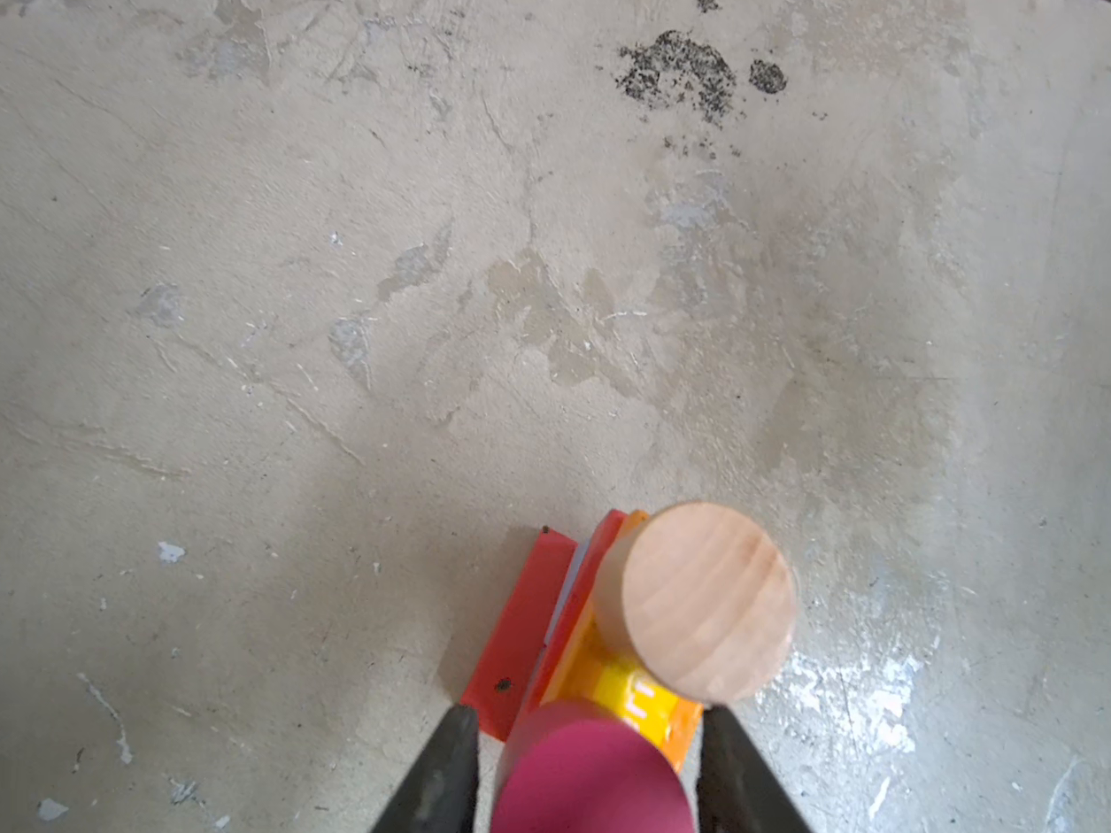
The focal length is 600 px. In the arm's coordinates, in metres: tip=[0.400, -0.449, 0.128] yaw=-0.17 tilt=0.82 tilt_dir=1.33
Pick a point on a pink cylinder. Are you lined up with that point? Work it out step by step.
Pink cylinder: at (590, 831)
Where the gripper would land if lowered vertically: (582, 751)
Offset right in the picture ≈ 0.000 m
Offset up in the picture ≈ -0.007 m
Picture right, in the arm's axes = (cos(yaw), sin(yaw)) = (cos(-0.17), sin(-0.17)) = (0.986, -0.169)
Picture up, in the arm's axes = (-sin(yaw), cos(yaw)) = (0.169, 0.986)
Move = offset right · picture right + offset up · picture up = 0.000 · (0.986, -0.169) + (-0.007) · (0.169, 0.986) = (-0.001, -0.007) m
Target = tip + move = (0.400, -0.449) + (-0.001, -0.007) = (0.399, -0.456) m
Distance to move = √((-0.001)² + (-0.007)²) = 0.007 m
Lined up (within 0.02 m)? 0.007 < 0.02, so yes
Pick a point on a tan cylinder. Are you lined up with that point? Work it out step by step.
Tan cylinder: at (705, 601)
Where the gripper would land if lowered vertically: (582, 751)
Offset right in the picture ≈ 0.019 m
Offset up in the picture ≈ 0.021 m
Picture right, in the arm's axes = (cos(yaw), sin(yaw)) = (cos(-0.17), sin(-0.17)) = (0.986, -0.169)
Picture up, in the arm's axes = (-sin(yaw), cos(yaw)) = (0.169, 0.986)
Move = offset right · picture right + offset up · picture up = 0.019 · (0.986, -0.169) + 0.021 · (0.169, 0.986) = (0.022, 0.017) m
Target = tip + move = (0.400, -0.449) + (0.022, 0.017) = (0.422, -0.432) m
Distance to move = √(0.022² + 0.017²) = 0.028 m
Lined up (within 0.02 m)? 0.028 ≥ 0.02, so no
